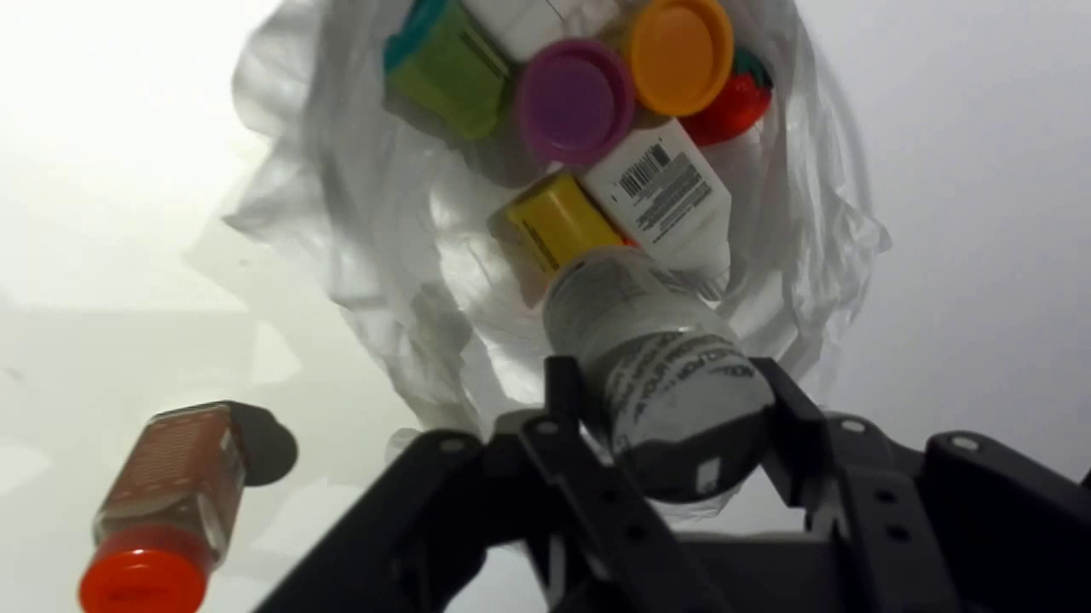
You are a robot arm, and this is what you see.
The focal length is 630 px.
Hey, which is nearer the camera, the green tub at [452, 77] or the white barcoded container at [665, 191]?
The green tub.
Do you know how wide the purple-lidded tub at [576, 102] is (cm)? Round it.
5 centimeters.
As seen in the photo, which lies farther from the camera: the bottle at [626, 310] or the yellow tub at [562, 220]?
The yellow tub.
